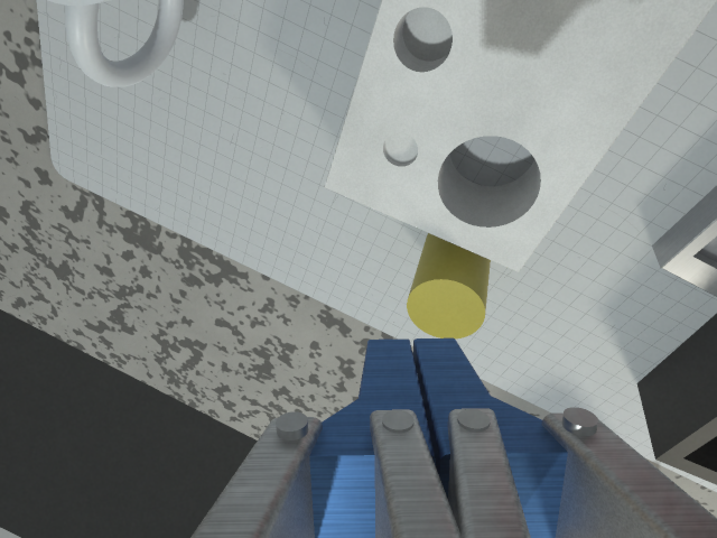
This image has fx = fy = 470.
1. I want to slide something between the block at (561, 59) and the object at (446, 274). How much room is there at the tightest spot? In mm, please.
8 millimeters
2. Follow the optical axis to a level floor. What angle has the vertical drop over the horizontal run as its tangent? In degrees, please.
50 deg
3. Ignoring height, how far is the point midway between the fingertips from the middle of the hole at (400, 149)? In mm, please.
27 millimeters
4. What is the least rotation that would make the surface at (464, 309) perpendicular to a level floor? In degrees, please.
90 deg
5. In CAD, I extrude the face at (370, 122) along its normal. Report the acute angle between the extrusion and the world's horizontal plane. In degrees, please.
90 deg
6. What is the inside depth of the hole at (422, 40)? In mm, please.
18 millimeters
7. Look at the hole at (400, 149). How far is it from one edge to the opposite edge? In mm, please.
15 millimeters
